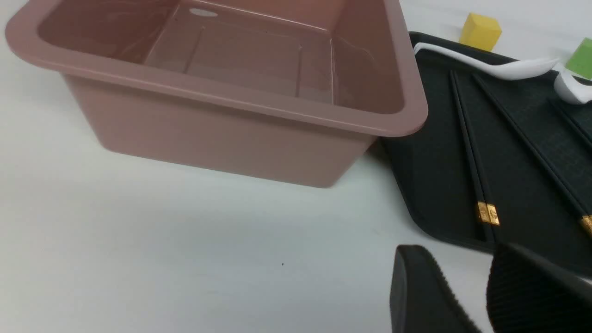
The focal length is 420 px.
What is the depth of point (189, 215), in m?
0.257
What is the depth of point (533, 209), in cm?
33.3
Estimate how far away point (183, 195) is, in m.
0.267
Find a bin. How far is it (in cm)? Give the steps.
Position in the image: (231, 124)
Opposite edges: (71, 93), (424, 93)
Span in the image = 424 - 71 = 353 px
Actual span ≈ 19.7 cm
Depth = focal length * actual span / span in the image = 420 * 19.7 / 353 = 23.4 cm
